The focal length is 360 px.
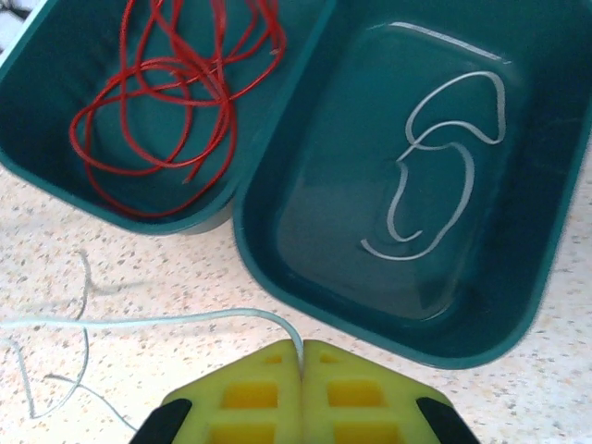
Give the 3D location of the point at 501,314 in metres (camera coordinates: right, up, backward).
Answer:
(0.108, -0.047, -0.190)

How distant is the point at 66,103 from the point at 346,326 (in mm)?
244

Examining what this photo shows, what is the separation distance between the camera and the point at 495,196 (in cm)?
24.8

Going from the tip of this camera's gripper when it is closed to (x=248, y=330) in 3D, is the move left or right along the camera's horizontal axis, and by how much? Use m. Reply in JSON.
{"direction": "left", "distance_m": 0.034}

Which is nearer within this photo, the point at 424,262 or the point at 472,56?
the point at 424,262

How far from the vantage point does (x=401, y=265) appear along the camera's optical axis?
24.3 centimetres

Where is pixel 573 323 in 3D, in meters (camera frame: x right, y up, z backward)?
(0.181, -0.064, -0.235)

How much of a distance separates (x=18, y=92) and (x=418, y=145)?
264mm

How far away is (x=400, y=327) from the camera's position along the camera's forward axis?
231 mm

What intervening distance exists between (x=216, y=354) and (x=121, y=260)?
3.73 inches

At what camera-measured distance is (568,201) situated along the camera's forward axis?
0.187 metres

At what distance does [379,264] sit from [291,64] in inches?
6.47

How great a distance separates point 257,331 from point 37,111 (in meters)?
0.205

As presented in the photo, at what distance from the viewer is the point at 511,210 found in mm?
228

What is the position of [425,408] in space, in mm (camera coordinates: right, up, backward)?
(22, -31, -61)

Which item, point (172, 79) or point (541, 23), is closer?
point (541, 23)

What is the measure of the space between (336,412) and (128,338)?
223 millimetres

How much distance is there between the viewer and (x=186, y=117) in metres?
0.266

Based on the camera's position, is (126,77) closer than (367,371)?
No

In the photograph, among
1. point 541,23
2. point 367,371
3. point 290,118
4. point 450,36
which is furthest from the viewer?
point 450,36

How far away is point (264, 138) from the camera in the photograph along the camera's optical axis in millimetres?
196

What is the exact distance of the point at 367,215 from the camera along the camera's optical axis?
9.84 inches

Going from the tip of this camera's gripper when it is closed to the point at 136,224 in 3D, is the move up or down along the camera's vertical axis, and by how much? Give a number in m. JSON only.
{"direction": "up", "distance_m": 0.035}

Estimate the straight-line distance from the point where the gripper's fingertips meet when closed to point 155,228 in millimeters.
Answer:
128

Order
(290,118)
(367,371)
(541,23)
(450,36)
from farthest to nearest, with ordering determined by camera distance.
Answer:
(450,36)
(541,23)
(290,118)
(367,371)

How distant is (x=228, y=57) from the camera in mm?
270

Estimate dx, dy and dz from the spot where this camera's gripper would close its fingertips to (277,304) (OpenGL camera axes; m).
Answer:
(-0.014, -0.019, -0.151)
